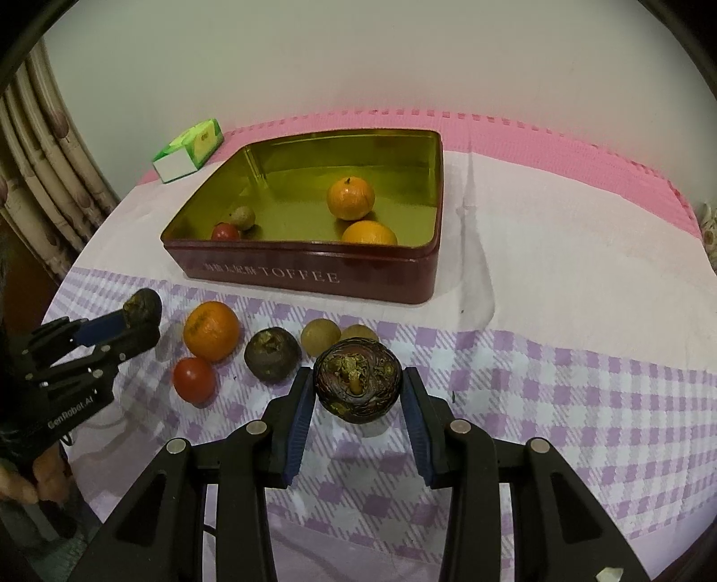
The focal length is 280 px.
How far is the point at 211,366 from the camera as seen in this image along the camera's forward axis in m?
0.176

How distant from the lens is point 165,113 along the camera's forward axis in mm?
451

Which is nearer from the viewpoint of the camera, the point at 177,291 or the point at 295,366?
the point at 295,366

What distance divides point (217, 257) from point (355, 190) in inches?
4.80

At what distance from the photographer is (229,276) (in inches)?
8.21

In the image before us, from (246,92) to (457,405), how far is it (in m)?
0.621

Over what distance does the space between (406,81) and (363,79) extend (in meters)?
0.075

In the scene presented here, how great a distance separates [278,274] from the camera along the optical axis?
18.9cm

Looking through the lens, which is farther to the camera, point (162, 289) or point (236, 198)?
point (236, 198)

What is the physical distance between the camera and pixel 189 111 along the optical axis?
0.447 meters

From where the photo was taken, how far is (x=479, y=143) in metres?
0.297

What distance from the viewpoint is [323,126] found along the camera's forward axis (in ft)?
1.270

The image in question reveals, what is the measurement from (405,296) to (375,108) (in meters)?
0.405

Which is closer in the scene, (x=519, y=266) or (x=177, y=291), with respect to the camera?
(x=519, y=266)

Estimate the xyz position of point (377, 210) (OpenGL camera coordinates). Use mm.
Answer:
(19, 86, -240)

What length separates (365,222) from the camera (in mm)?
182

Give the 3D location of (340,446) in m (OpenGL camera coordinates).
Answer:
(-0.009, -0.078, -0.138)

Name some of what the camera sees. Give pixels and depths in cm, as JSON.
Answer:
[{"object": "dark red toffee tin", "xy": [314, 273], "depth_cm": 17.9}, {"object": "checked tablecloth", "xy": [560, 394], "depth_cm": 12.9}]
